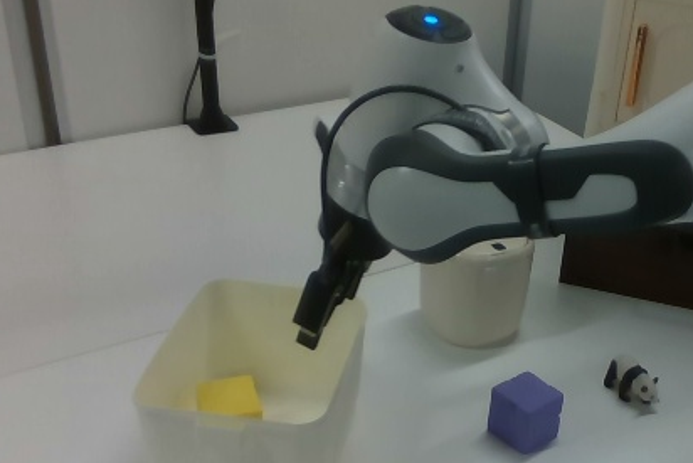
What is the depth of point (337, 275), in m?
0.951
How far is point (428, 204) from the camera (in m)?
0.743
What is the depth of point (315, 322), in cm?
95.2
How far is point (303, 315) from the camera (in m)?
0.959
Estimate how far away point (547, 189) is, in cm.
70.8
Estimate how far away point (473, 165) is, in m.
0.730
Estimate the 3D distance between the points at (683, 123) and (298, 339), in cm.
46.9
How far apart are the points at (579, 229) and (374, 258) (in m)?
0.287
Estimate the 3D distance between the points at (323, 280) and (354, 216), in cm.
6.4
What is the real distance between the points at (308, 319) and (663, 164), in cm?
41.3
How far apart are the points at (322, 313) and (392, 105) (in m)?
0.219
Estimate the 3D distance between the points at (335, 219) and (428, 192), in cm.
20.4
